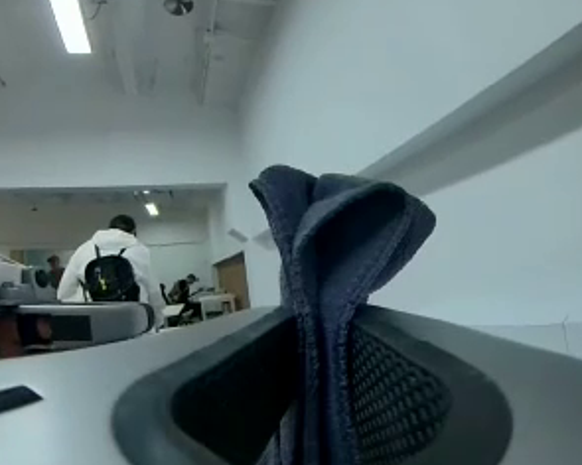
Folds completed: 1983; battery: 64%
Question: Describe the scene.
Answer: A gripper with dark fingers holds a dark blue cloth above a pale surface. Behind it is a high-ceilinged room with white walls and bright ceiling lights. In the background, a person in a white top with a black backpack faces away, and other people are farther back.

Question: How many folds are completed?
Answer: 1983 folds have been completed.

Question: How much distance separates the camera from the spot at pixel 243,192 (meters)? Answer in JSON.
Answer: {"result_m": 3.18}

Question: Does the cloth located at 336,231 fall at a range of less than 0.05 m from the camera? Answer in JSON.
Answer: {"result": false}

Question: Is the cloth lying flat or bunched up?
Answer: The cloth is bunched up and held upright in the gripper.

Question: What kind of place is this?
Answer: A large indoor workspace with white walls

Question: Give me the range from the camera to the spot at pixel 340,44. Answer in meters. Answer in JSON.
Answer: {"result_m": 1.15}

